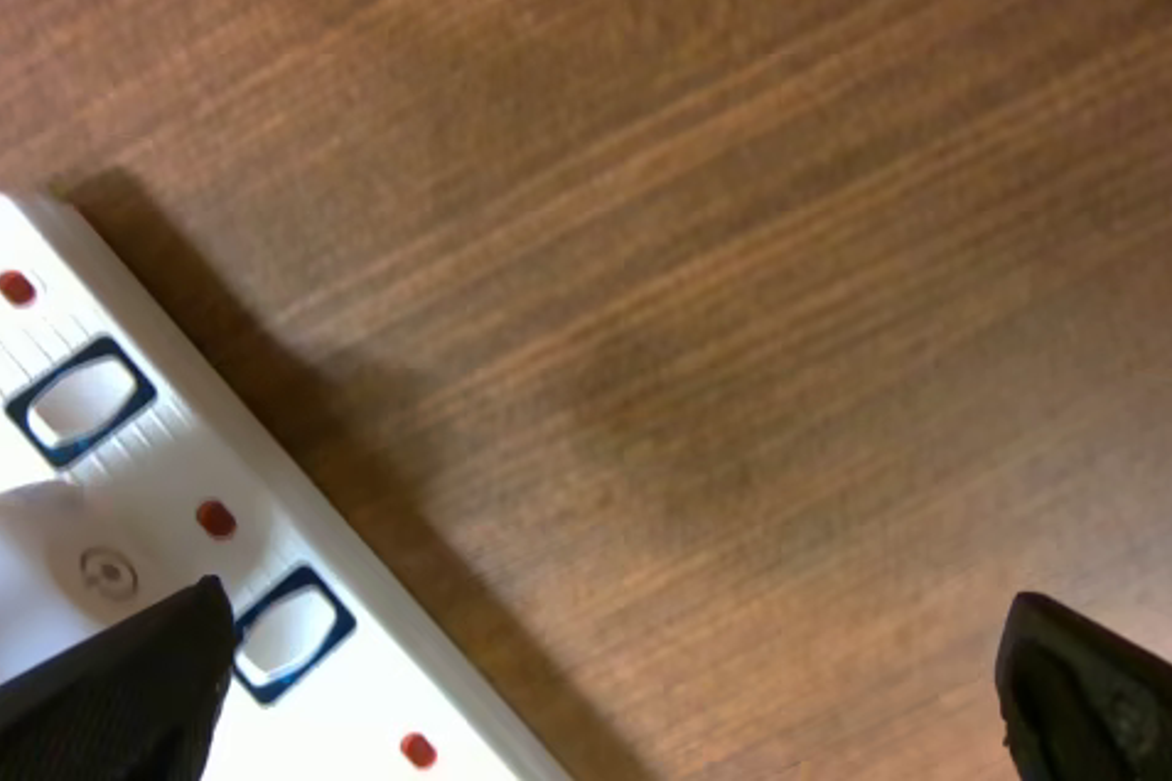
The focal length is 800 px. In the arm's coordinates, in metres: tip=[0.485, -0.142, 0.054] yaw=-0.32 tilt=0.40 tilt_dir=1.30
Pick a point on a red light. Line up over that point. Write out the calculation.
Red light: at (15, 288)
Going straight down, the gripper lands at: (623, 506)
Error right in the image ~ -0.105 m
Error up in the image ~ 0.041 m
Image right, in the arm's axes = (cos(yaw), sin(yaw)) = (cos(-0.32), sin(-0.32)) = (0.949, -0.315)
Image up, in the arm's axes = (-sin(yaw), cos(yaw)) = (0.315, 0.949)
Move = error right * image right + error up * image up = -0.105 * (0.949, -0.315) + 0.041 * (0.315, 0.949) = (-0.087, 0.072) m
Goal = tip + move = (0.485, -0.142) + (-0.087, 0.072) = (0.398, -0.070) m
Distance to move = sqrt((-0.087)**2 + 0.072**2) = 0.113 m
Lined up before the move (within 0.02 m)? 0.113 >= 0.02, so no
